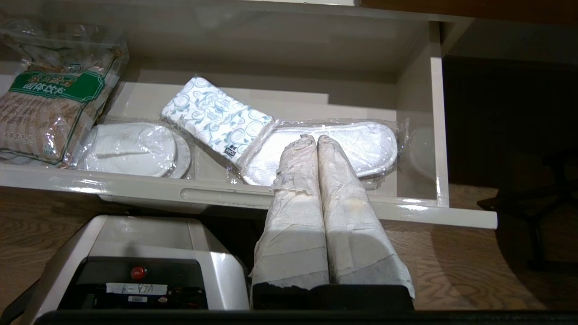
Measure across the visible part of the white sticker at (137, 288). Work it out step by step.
Real size ~ 12.6 cm
Edge pixels: (106, 287), (166, 290)
Apparent size = sqrt((166 - 106)**2 + (290 - 287)**2) = 60 px
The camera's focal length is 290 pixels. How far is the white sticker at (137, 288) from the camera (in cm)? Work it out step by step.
Distance from the camera = focal length * real size / apparent size = 290 * 12.6 / 60 = 60.9 cm
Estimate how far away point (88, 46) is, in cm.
52.0
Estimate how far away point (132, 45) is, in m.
0.541
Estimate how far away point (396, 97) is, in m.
0.547
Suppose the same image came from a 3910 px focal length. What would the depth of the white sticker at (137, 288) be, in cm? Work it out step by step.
Distance from the camera = focal length * real size / apparent size = 3910 * 12.6 / 60 = 821.1 cm
